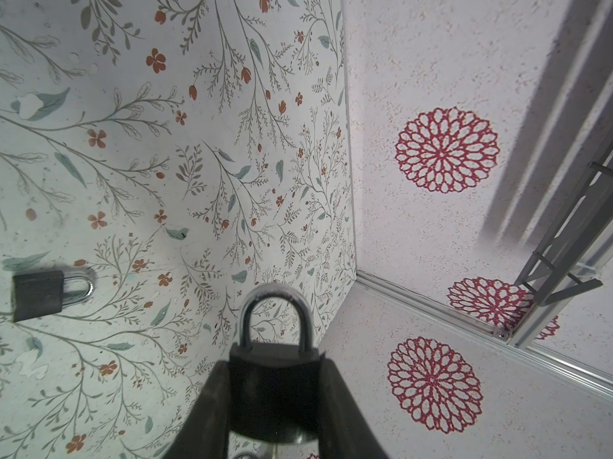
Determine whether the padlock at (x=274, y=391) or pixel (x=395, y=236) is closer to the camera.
the padlock at (x=274, y=391)
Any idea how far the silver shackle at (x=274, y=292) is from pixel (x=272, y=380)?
29 millimetres
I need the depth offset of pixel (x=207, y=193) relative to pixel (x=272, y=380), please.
201 millimetres
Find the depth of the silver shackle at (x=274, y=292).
101 millimetres
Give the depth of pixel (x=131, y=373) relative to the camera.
263 millimetres
